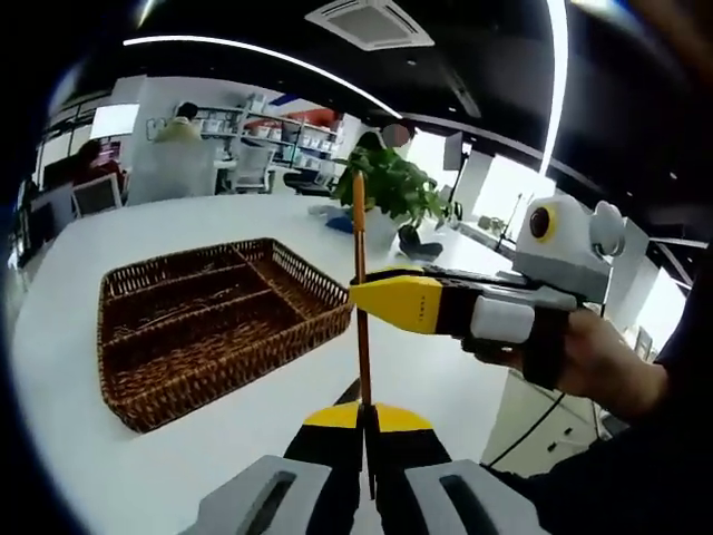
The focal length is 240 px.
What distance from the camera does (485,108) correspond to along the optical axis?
2.733 metres

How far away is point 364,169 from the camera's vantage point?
2.026 ft

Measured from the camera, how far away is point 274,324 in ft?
0.978

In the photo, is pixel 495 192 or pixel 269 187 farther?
pixel 495 192

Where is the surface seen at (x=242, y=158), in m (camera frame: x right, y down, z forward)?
(-1.434, -1.460, 2.073)

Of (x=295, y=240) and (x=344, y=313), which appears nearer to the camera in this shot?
(x=344, y=313)

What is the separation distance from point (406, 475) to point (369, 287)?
82 millimetres

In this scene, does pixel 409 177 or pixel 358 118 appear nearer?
pixel 409 177

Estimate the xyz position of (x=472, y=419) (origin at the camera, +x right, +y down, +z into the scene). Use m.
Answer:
(0.139, 0.176, 0.258)

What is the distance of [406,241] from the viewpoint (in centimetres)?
75.4

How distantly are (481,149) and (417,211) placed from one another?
185.81 inches

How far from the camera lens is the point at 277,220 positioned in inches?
27.77

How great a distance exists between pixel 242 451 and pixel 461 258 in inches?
40.52

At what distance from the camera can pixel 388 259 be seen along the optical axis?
67.4 centimetres

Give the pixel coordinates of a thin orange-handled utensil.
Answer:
[364,351]

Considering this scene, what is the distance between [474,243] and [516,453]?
55.54 inches

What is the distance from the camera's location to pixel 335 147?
4.623 m

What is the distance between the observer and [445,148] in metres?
1.833
